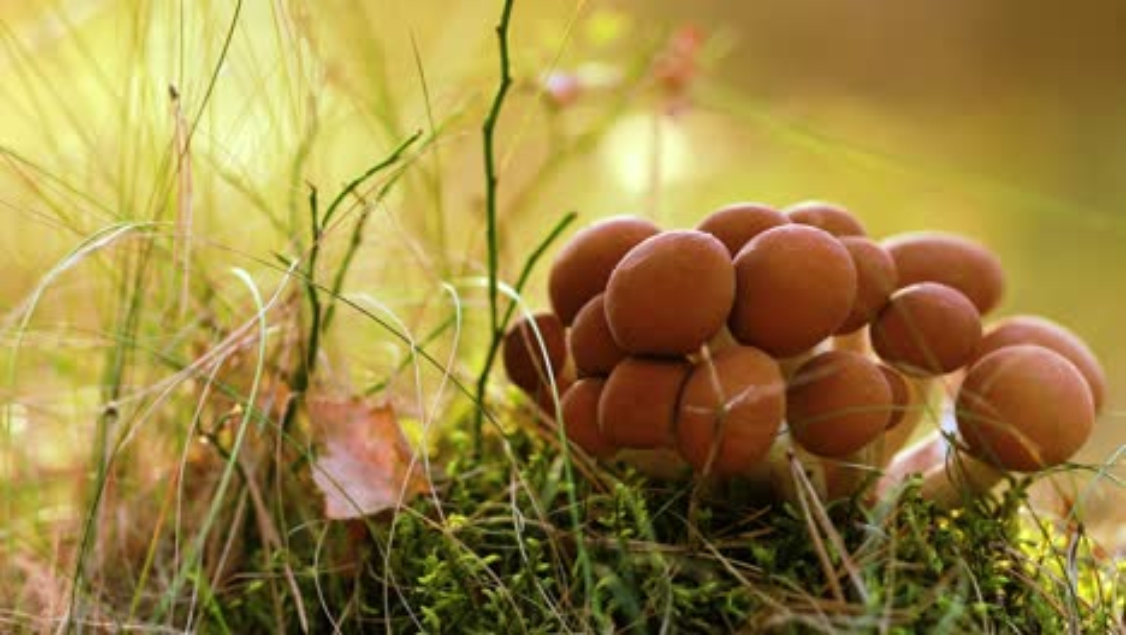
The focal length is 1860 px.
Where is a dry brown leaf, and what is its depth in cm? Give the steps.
Location: (362, 458)
Endpoints: (328, 398), (390, 506)
Size in the image = sqrt((390 - 328)**2 + (506 - 398)**2) = 125 px
Physical size ~ 2.1 cm
Distance from the camera = focal length * physical size / size in the image = 1860 * 2.1 / 125 = 31.2 cm
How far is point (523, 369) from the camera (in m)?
0.315
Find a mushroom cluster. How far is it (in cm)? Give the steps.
Location: (797, 347)
Endpoints: (518, 323), (1100, 381)
Size in the image = sqrt((1100 - 518)**2 + (381 - 323)**2) = 585 px
Physical size ~ 8.9 cm
Distance from the camera = focal length * physical size / size in the image = 1860 * 8.9 / 585 = 28.3 cm
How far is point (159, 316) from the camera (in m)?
0.327
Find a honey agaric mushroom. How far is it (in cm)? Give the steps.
Location: (1006, 424)
Endpoints: (886, 482), (1079, 371)
Size in the image = sqrt((1079 - 886)**2 + (482 - 371)**2) = 223 px
Physical size ~ 3.4 cm
Distance from the camera = focal length * physical size / size in the image = 1860 * 3.4 / 223 = 28.4 cm
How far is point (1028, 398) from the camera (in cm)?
28.3
